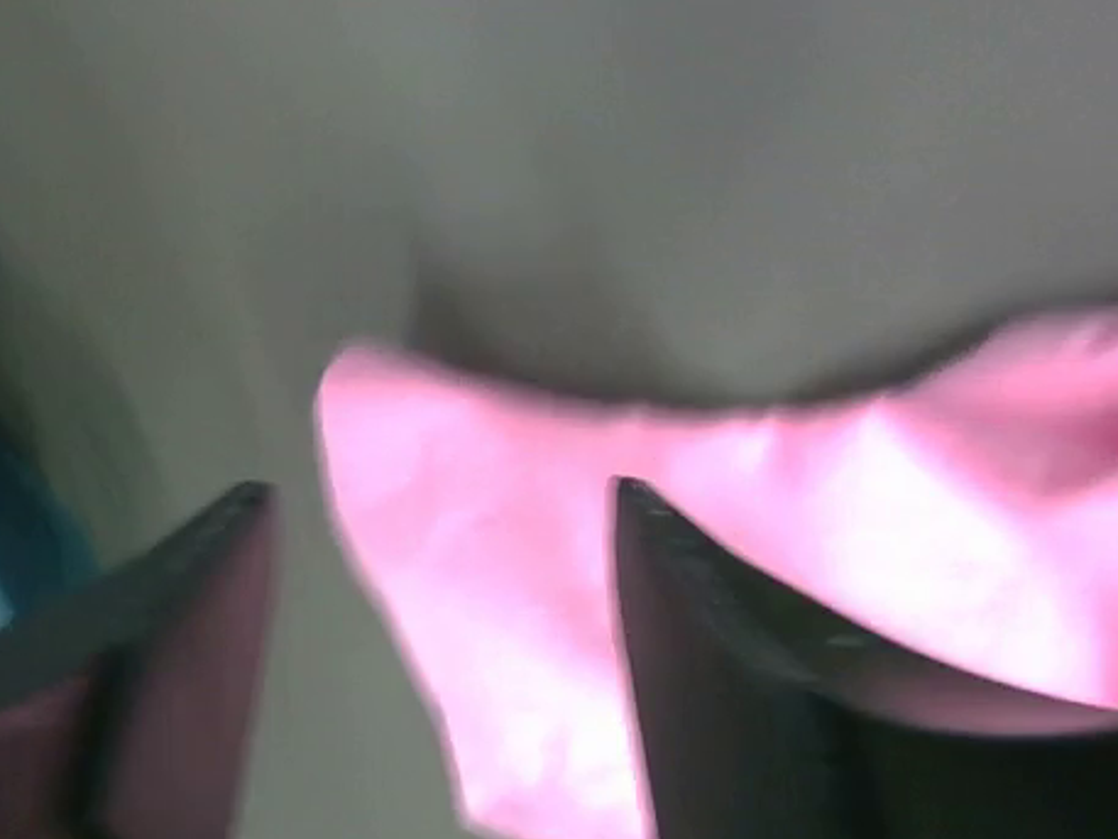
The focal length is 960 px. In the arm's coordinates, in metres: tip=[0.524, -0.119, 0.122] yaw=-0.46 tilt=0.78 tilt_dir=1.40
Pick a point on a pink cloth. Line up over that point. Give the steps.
Pink cloth: at (999, 512)
Going straight down, the gripper lands at: (532, 420)
Offset right in the picture ≈ 0.097 m
Offset up in the picture ≈ -0.014 m
Picture right, in the arm's axes = (cos(yaw), sin(yaw)) = (cos(-0.46), sin(-0.46)) = (0.896, -0.444)
Picture up, in the arm's axes = (-sin(yaw), cos(yaw)) = (0.444, 0.896)
Move = offset right × picture right + offset up × picture up = 0.097 × (0.896, -0.444) + (-0.014) × (0.444, 0.896) = (0.081, -0.056) m
New position = tip + move = (0.524, -0.119) + (0.081, -0.056) = (0.605, -0.175) m
Distance to move = √(0.081² + (-0.056)²) = 0.098 m
Lined up already (within 0.02 m)? 0.098 ≥ 0.02, so no
